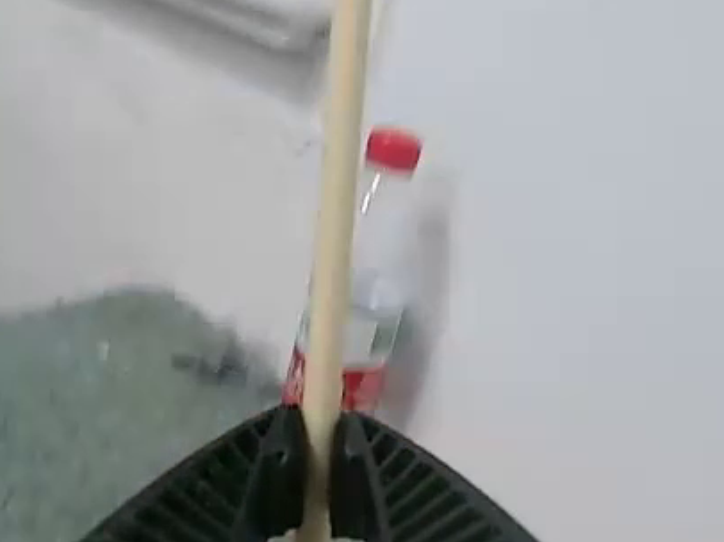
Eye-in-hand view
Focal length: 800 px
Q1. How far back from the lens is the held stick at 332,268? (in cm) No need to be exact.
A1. Around 13 centimetres.

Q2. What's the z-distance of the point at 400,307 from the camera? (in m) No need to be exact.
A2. 0.54 metres from the camera.

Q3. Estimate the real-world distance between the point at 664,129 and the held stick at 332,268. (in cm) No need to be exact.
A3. My estimate is 37 centimetres.

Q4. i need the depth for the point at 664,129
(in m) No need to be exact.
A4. I'd say 0.45 metres.

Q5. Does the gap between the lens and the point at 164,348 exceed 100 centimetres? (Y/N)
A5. N

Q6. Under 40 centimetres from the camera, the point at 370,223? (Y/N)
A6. N

